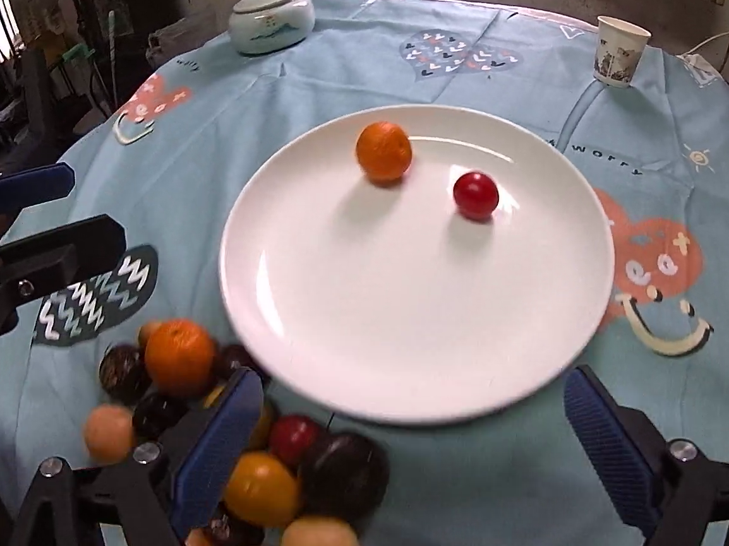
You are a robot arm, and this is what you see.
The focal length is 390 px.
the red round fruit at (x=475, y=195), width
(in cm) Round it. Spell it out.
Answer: three centimetres
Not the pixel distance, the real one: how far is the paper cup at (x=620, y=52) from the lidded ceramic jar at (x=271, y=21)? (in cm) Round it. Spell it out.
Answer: forty-seven centimetres
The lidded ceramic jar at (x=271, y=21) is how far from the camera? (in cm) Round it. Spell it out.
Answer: forty-five centimetres
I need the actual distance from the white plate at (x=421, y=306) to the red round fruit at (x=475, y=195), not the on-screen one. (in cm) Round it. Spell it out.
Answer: eight centimetres
